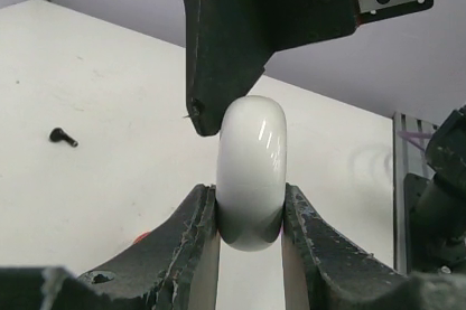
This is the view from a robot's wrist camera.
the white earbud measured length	1.8 in
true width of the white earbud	0.8 in
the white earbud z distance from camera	5.0 in
